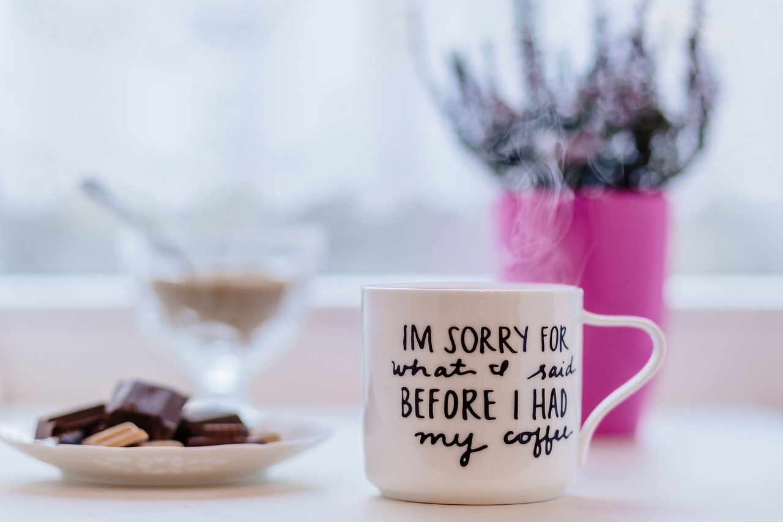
Seen from the camera, the white ceramic mug lies at a depth of 47.7 cm.
The scene depth at the mug rim is 51.4 cm.
Measured point to point, the metal spoon at x=132, y=219 and the glass dessert bowl at x=225, y=301 are 8.7 cm apart.
A straight line from the point at x=313, y=352 to the white ceramic mug at x=480, y=388 would be 33.6 cm long.
From where the picture was taken, the glass dessert bowl is about 69.1 cm away.
The estimated depth of the point at x=752, y=347 from the camera is 79.3 cm.
